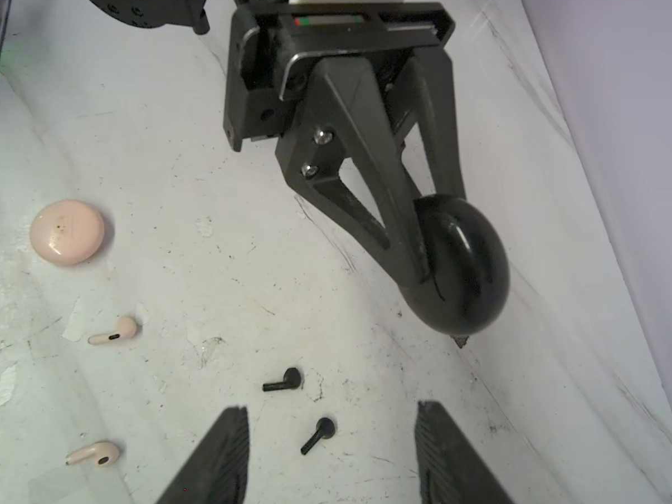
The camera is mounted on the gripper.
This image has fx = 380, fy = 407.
If you read the photo like a line of Hebrew text, does the black charging case near (x=460, y=273) come after or before the middle?
Before.
If we cropped this photo down to only its left half, would the black charging case near (x=460, y=273) still be in it?
No.
